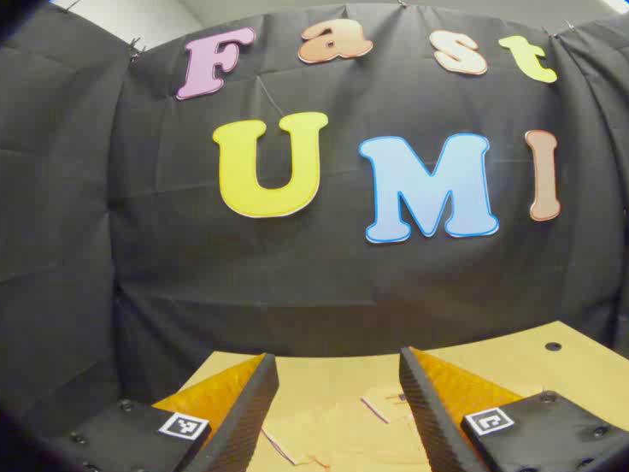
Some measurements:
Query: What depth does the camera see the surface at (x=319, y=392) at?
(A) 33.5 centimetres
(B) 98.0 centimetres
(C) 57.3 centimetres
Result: (C)
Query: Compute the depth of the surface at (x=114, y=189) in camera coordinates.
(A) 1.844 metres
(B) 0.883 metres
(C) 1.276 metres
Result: (B)
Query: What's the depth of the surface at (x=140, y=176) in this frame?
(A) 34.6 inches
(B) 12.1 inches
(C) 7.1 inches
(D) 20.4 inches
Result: (A)
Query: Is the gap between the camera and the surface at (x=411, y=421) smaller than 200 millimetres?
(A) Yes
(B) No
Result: (B)
